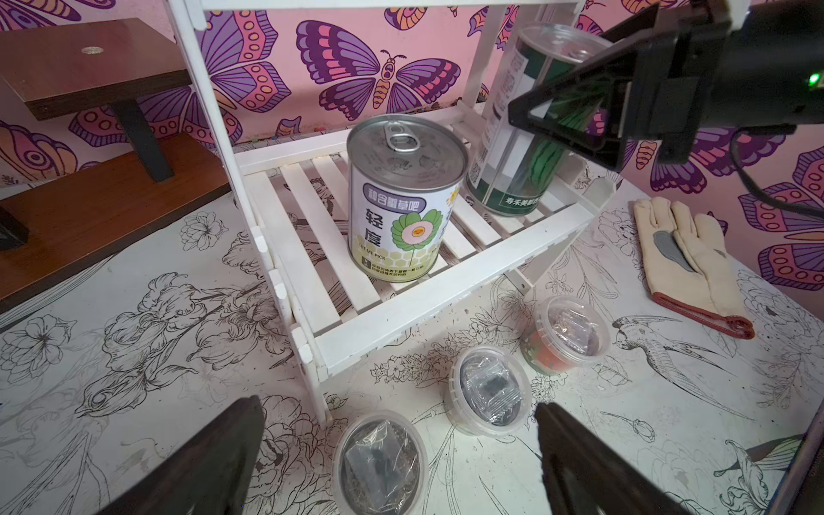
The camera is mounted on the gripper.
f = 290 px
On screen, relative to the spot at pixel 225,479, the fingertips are higher.
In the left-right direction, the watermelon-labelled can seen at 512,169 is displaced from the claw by 93 mm to the right.
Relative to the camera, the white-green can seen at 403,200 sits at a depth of 157 mm.
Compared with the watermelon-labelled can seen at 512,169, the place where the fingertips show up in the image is lower.
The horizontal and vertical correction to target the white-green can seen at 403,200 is 3 mm to the right and 41 mm up.
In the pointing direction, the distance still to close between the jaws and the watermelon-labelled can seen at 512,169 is 176 mm.
